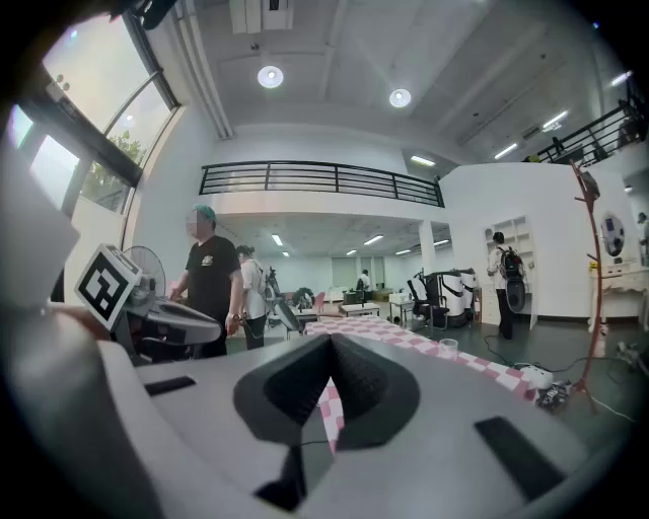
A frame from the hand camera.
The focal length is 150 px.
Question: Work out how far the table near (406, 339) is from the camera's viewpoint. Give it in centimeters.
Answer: 72

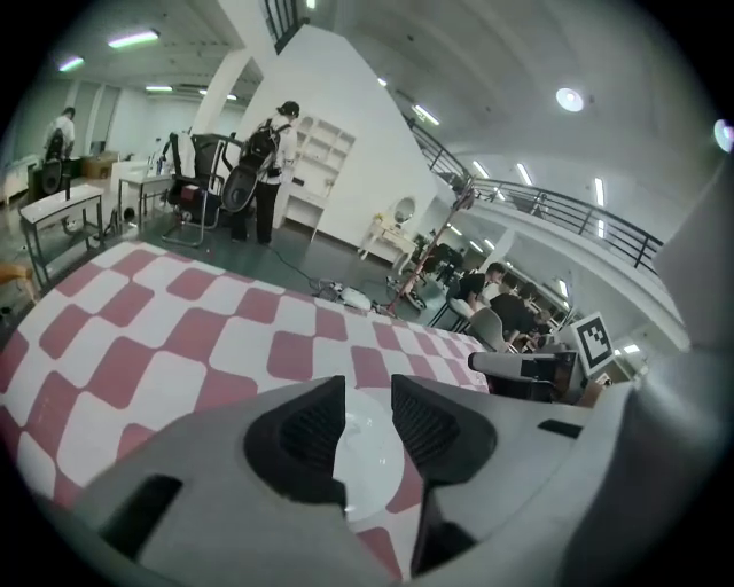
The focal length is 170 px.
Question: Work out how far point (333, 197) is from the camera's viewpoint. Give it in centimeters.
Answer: 295

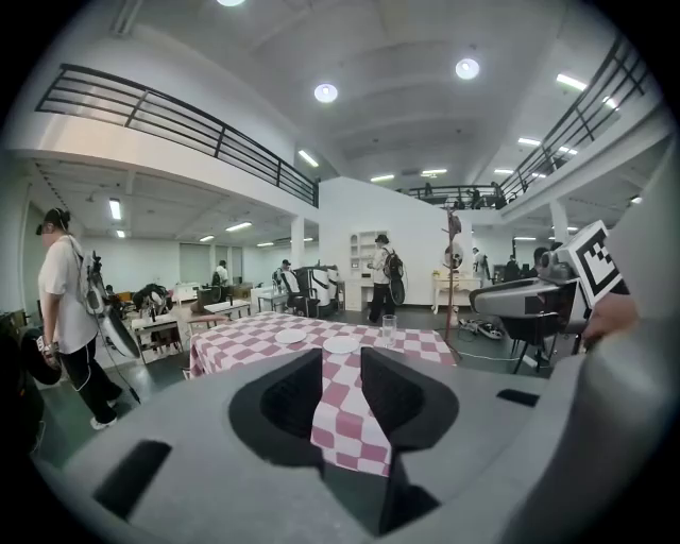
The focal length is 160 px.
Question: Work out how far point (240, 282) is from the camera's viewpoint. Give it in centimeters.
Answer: 576

